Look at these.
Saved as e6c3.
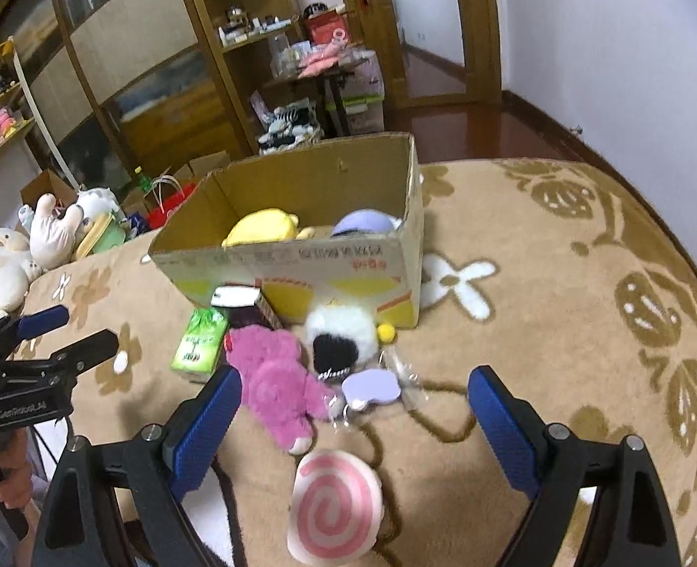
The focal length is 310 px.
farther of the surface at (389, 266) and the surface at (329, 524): surface at (389, 266)
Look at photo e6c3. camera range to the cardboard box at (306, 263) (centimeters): 21
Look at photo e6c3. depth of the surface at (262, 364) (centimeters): 23
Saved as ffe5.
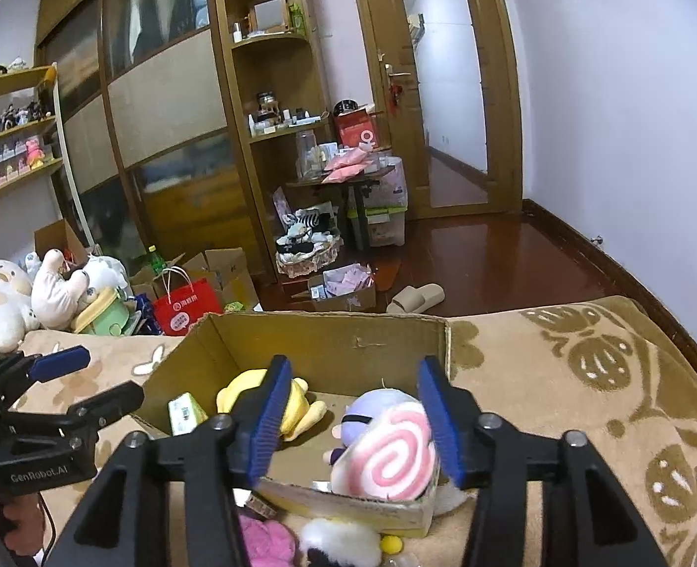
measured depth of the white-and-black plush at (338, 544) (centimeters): 15
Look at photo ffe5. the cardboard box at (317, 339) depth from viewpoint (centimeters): 27
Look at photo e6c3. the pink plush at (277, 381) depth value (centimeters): 22
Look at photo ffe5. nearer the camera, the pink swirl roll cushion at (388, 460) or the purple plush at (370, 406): pink swirl roll cushion
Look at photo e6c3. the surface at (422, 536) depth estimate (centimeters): 15
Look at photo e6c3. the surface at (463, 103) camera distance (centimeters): 167
